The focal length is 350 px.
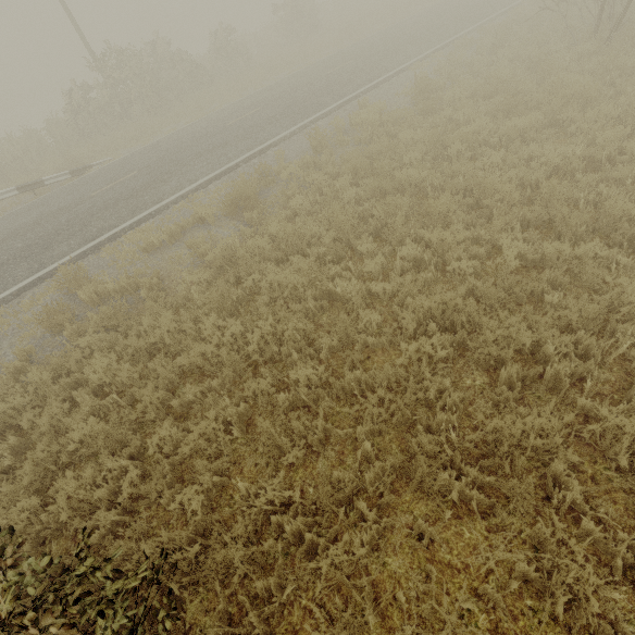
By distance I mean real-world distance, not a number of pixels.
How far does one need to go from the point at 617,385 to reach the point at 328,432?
330 centimetres

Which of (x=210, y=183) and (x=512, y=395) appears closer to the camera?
(x=512, y=395)

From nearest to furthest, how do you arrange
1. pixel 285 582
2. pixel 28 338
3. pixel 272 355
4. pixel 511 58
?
pixel 285 582
pixel 272 355
pixel 28 338
pixel 511 58

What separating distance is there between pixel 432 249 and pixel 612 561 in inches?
171

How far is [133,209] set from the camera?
10266 mm

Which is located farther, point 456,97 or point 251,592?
point 456,97

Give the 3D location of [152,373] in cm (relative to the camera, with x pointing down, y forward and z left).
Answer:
(88, 544, 259)

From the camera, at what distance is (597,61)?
30.1ft

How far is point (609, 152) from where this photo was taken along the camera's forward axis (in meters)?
6.58

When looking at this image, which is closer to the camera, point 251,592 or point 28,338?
point 251,592

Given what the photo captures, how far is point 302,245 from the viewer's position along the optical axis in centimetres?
695

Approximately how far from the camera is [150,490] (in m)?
3.93

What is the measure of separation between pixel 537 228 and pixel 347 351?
13.7 ft

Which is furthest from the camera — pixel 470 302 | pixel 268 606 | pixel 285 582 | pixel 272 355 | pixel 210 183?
pixel 210 183

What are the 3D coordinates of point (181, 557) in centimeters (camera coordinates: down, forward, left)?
(231, 335, 132)

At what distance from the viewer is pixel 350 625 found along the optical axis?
2933 mm

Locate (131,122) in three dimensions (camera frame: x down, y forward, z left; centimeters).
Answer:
(-1103, 1952, 1054)

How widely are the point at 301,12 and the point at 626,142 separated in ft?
86.1

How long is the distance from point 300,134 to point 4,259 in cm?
972

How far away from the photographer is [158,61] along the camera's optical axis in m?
21.7

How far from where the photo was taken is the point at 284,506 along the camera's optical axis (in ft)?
12.7

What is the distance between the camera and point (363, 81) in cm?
1402
